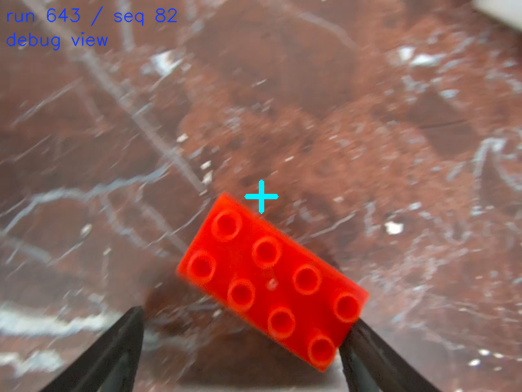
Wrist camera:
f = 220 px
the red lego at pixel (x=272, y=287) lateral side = Right
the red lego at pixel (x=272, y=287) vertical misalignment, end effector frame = Up 0.026m
